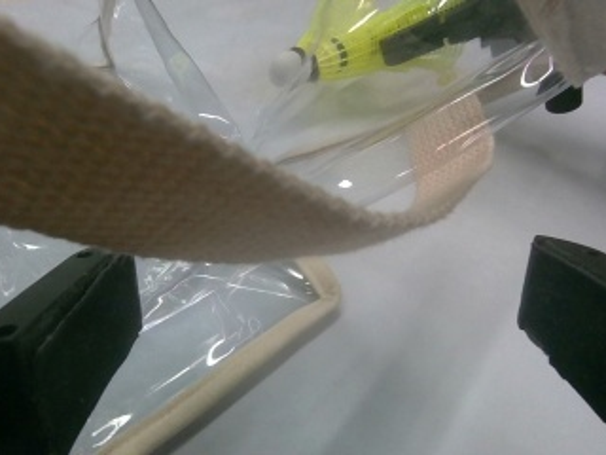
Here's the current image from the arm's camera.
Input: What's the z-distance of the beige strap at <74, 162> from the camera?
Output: 3.9 cm
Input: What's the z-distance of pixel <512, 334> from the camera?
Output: 19.9 cm
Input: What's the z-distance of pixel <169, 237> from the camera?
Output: 5.2 cm
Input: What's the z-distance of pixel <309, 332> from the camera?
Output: 17.5 cm
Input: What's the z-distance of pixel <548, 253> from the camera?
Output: 8.0 cm
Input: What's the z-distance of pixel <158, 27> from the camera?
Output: 34.1 cm
